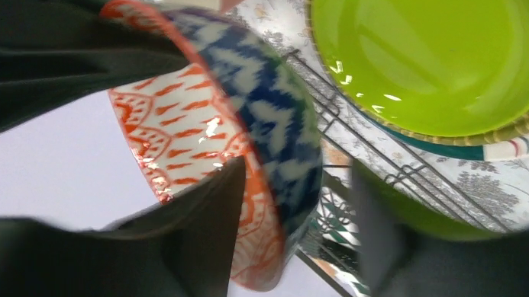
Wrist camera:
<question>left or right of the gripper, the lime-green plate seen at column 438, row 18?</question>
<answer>right</answer>
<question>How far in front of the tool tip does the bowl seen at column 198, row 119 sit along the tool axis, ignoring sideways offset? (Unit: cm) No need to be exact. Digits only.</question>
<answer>3</answer>
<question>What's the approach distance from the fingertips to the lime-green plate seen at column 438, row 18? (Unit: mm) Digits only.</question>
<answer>94</answer>
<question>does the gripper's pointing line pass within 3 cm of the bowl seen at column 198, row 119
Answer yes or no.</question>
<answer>No</answer>
